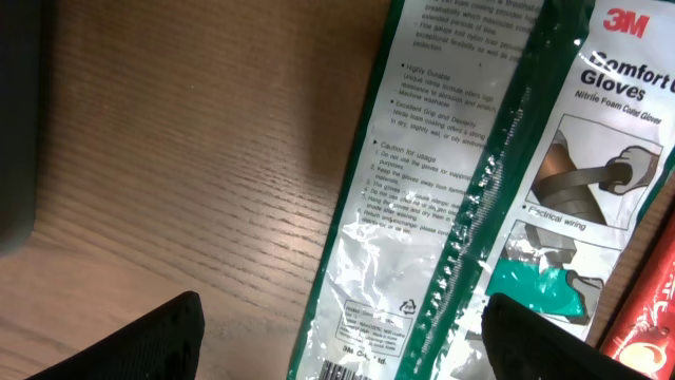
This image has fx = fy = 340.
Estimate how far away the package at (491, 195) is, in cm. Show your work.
Physical span ≈ 12.8 cm
Edge pixels: (352, 156), (631, 234)
Apparent span = √((631 - 352)² + (234 - 156)²) = 290 px
Depth = focal length × physical span / apparent span = 340 × 12.8 / 290 = 15.0 cm
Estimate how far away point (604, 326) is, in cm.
17.2
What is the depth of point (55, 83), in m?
0.168
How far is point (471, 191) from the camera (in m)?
0.152
